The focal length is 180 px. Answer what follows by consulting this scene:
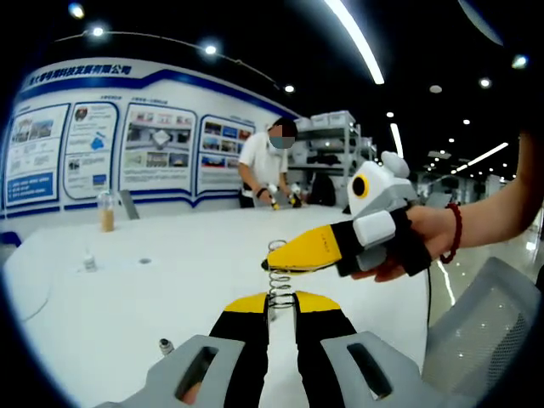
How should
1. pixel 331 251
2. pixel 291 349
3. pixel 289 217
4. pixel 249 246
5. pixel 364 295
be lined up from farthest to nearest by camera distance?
pixel 289 217, pixel 249 246, pixel 364 295, pixel 291 349, pixel 331 251

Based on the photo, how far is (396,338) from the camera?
175 mm

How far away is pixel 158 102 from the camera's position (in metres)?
1.535

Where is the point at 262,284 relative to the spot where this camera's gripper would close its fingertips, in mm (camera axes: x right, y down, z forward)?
(-34, 104, 246)

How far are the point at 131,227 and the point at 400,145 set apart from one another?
6449 millimetres

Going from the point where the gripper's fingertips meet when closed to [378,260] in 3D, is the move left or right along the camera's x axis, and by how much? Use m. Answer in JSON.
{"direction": "right", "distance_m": 0.080}

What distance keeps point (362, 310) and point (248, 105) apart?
118.29 inches

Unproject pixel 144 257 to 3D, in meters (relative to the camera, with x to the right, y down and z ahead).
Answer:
(-0.372, 0.139, 0.393)

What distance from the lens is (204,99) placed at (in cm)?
198.7

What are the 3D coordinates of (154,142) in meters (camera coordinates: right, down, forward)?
(-1.416, -0.767, 1.638)

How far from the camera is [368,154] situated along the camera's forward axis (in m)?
3.322

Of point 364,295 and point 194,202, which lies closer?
point 364,295

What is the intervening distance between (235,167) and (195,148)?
705mm

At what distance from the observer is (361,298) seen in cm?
30.2

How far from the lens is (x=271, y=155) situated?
60.89 inches

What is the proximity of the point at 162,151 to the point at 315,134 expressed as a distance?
2.182m

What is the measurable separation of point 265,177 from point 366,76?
8.606 feet

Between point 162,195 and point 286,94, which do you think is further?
point 286,94

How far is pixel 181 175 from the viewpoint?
2.007m

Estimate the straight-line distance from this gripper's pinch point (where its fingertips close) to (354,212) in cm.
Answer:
13.8

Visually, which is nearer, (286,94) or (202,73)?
(202,73)

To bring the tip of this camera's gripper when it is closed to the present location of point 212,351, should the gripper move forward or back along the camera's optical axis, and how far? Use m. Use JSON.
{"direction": "back", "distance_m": 0.066}

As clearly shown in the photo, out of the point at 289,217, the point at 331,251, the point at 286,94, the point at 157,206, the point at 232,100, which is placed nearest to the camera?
the point at 331,251

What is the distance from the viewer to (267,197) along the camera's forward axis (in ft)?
4.413

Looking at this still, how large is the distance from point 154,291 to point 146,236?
1.306 ft

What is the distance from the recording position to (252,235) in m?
0.708

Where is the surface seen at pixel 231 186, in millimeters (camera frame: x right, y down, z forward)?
(-669, -327, 2624)
